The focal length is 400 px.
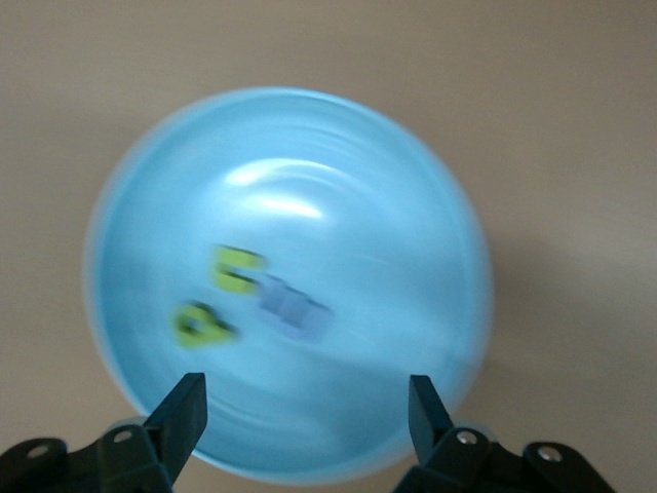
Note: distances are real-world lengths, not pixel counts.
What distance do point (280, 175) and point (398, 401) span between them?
13.4cm

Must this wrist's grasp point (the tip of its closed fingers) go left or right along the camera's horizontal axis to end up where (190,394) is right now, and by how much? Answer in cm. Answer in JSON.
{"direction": "left", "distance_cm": 3.8}

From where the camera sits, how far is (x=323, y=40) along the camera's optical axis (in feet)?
0.679

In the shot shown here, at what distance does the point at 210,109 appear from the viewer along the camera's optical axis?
19.2cm

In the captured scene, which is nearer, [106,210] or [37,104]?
[106,210]

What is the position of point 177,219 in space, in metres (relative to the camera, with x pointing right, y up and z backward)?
(-0.084, 0.017, -0.215)

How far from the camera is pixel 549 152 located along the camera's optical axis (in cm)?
20.3

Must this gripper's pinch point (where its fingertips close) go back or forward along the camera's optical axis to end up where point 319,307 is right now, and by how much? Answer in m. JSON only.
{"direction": "forward", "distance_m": 0.051}

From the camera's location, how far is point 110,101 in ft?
0.724

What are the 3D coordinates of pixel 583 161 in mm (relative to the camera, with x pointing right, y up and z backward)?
(129, 46, -202)

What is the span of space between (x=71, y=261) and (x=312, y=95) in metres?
0.172

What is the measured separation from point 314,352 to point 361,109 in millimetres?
128

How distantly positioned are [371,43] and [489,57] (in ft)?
0.198

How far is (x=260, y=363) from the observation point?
8.77 inches

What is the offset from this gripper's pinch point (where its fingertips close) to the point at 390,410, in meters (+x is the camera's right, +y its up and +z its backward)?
(0.041, -0.021, -0.043)

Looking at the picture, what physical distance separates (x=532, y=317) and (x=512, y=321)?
10 mm

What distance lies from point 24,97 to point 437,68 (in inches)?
9.08

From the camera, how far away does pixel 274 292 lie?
21.6 centimetres

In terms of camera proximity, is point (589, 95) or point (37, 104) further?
point (37, 104)

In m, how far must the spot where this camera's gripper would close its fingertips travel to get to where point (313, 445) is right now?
0.064

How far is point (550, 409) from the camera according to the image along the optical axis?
216 millimetres

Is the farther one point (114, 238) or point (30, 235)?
point (30, 235)

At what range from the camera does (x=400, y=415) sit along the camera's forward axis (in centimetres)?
20.5

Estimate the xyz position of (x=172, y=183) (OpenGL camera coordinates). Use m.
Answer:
(-0.083, 0.036, -0.209)

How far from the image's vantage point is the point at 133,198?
0.205m
